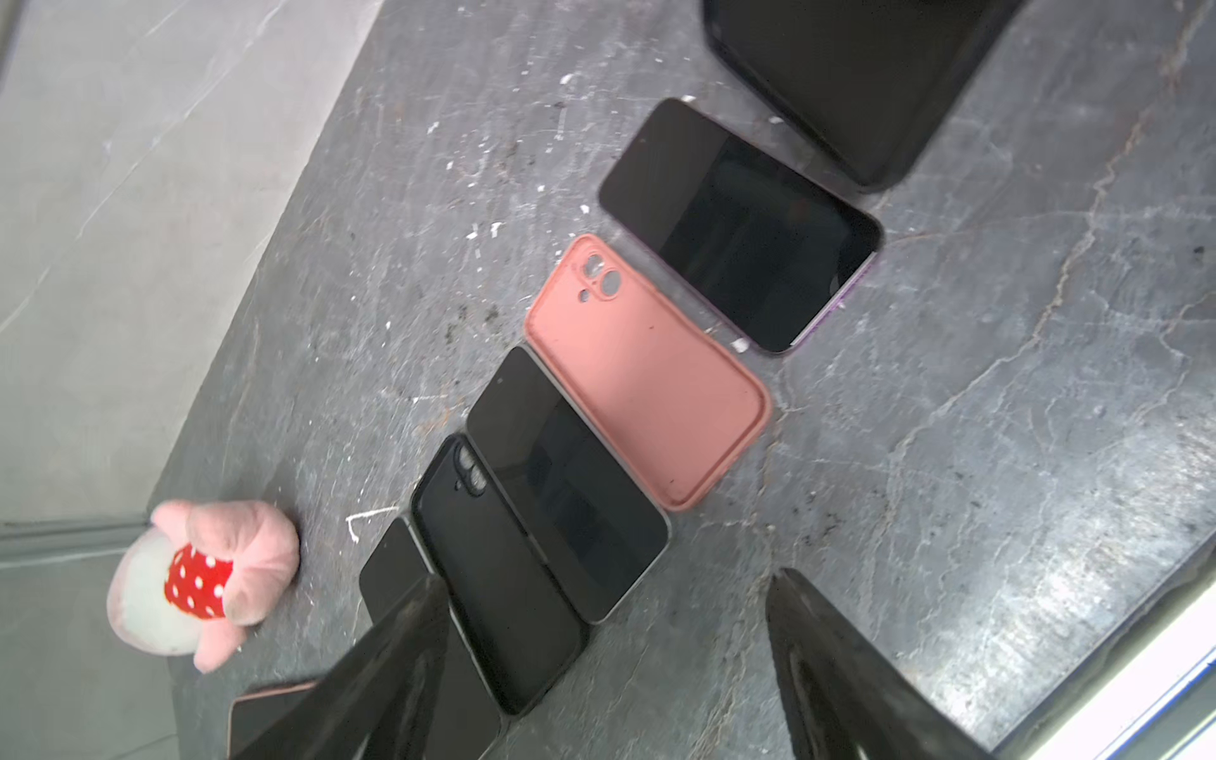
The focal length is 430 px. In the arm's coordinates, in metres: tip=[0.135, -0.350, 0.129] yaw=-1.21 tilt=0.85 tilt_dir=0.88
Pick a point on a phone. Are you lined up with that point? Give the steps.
Phone: pixel (770, 246)
Where the gripper would land if lowered straight down: (736, 538)
Gap right in the image ≈ 0.028 m
Gap up in the image ≈ 0.129 m
Image right, in the arm's axes = (cos(yaw), sin(yaw)) = (cos(-1.21), sin(-1.21)) = (0.353, -0.936)
Image up, in the arm's axes = (-sin(yaw), cos(yaw)) = (0.936, 0.353)
Move = gap right × image right + gap up × image up = 0.028 × (0.353, -0.936) + 0.129 × (0.936, 0.353) = (0.131, 0.019) m
New position = tip + move = (0.135, -0.350) + (0.131, 0.019) = (0.266, -0.331) m
Length of the move = √(0.131² + 0.019²) = 0.132 m
Lined up (within 0.02 m)? 0.132 ≥ 0.02, so no
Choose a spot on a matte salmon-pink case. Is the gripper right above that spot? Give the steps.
Matte salmon-pink case: pixel (677, 405)
Where the gripper would land if lowered straight down: (736, 538)
Gap right in the image ≈ -0.024 m
Gap up in the image ≈ 0.060 m
Image right, in the arm's axes = (cos(yaw), sin(yaw)) = (cos(-1.21), sin(-1.21)) = (0.353, -0.936)
Image up, in the arm's axes = (-sin(yaw), cos(yaw)) = (0.936, 0.353)
Move = gap right × image right + gap up × image up = -0.024 × (0.353, -0.936) + 0.060 × (0.936, 0.353) = (0.048, 0.044) m
New position = tip + move = (0.135, -0.350) + (0.048, 0.044) = (0.183, -0.306) m
Length of the move = √(0.048² + 0.044²) = 0.065 m
Lined up (within 0.02 m)? 0.065 ≥ 0.02, so no
